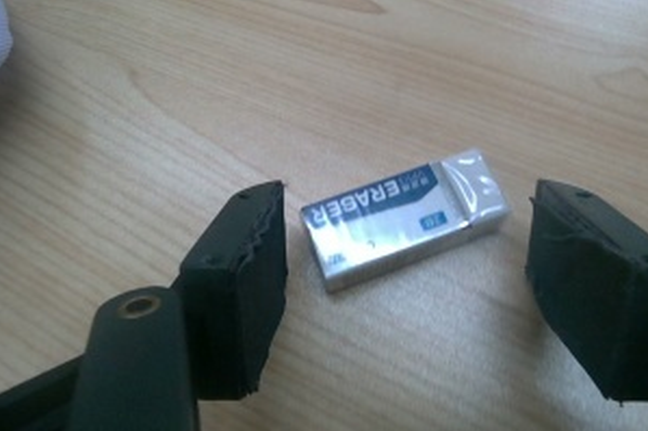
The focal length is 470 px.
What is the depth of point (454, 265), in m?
0.11
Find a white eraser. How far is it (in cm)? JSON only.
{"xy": [402, 215], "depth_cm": 10.4}
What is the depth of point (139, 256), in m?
0.11
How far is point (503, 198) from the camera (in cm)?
10.6
